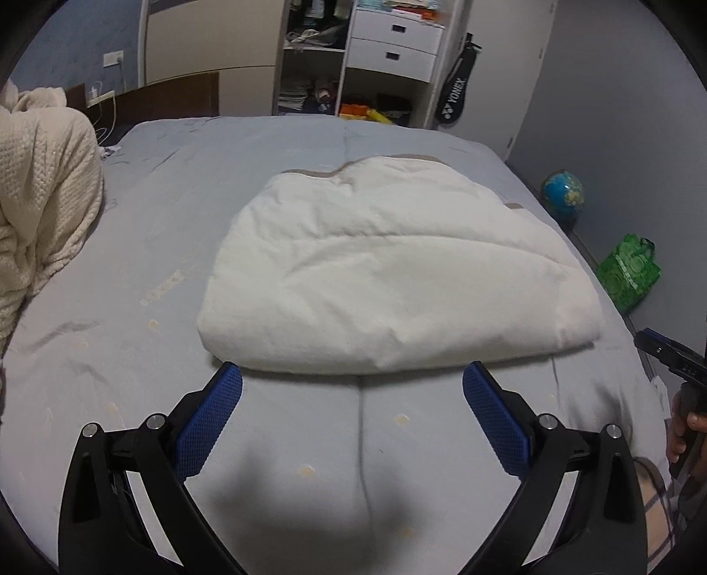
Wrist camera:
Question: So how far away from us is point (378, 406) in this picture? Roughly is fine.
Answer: Maybe 249 mm.

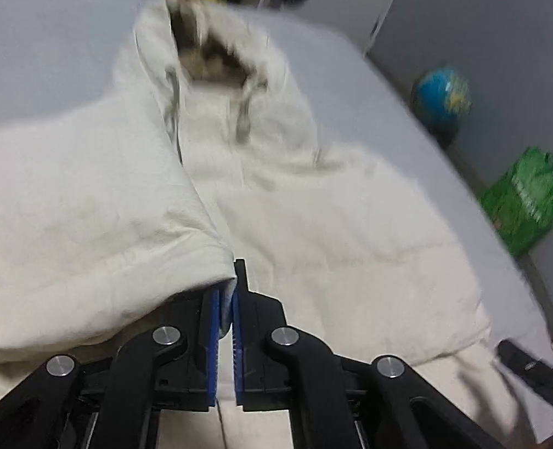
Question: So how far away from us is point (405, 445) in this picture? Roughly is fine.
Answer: Maybe 49 mm.

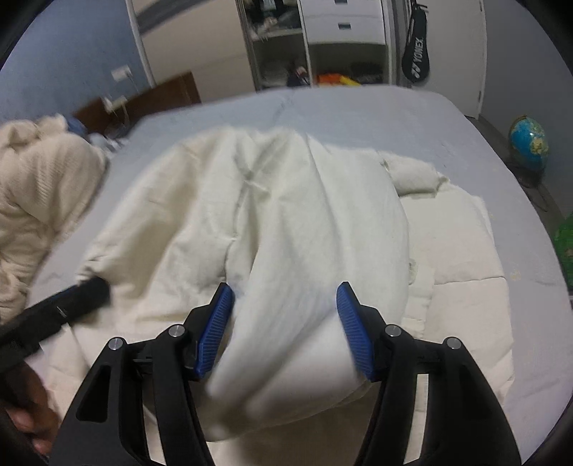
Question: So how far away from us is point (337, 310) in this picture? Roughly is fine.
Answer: Maybe 108 mm.

